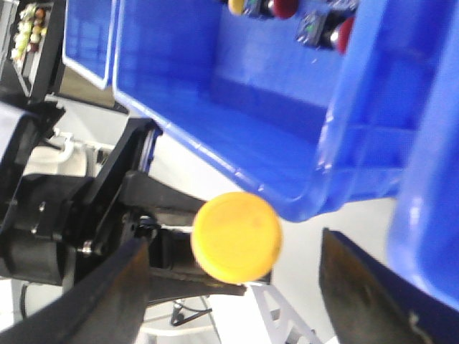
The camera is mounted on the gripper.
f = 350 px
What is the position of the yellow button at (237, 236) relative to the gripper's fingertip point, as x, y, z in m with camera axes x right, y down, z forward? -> 0.001, 0.000, 0.038
